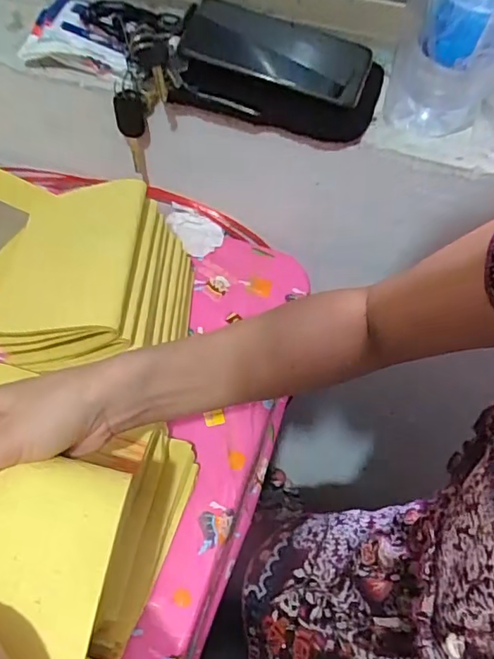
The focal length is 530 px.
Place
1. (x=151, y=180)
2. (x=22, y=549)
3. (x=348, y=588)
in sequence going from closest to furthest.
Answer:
(x=22, y=549) → (x=348, y=588) → (x=151, y=180)

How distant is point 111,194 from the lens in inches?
19.05

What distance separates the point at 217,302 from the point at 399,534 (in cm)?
28.2

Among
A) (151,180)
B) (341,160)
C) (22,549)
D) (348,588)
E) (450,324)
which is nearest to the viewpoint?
(22,549)

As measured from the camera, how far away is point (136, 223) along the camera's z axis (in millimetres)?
498

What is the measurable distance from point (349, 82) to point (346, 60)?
0.091ft

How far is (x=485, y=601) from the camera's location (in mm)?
275

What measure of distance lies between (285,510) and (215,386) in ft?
2.45

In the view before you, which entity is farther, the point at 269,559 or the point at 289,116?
the point at 269,559

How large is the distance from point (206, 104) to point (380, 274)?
0.830 feet

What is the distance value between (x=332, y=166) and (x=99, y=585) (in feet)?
1.37

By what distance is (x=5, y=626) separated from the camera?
241 millimetres

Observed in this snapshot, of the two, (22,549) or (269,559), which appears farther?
(269,559)

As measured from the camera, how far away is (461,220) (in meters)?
0.54

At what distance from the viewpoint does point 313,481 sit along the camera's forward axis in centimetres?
101.6

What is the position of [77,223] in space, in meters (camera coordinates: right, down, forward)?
(-0.165, -0.100, 0.507)

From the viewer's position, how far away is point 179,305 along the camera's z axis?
52.6cm

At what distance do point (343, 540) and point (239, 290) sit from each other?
27.7 centimetres

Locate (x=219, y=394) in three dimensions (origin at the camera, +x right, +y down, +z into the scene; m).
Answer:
(-0.020, 0.045, 0.353)

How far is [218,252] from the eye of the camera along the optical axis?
58.4 centimetres

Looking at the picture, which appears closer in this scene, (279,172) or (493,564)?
(493,564)

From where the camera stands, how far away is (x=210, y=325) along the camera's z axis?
21.38 inches

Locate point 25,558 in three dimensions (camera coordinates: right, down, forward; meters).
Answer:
(-0.118, 0.122, 0.258)
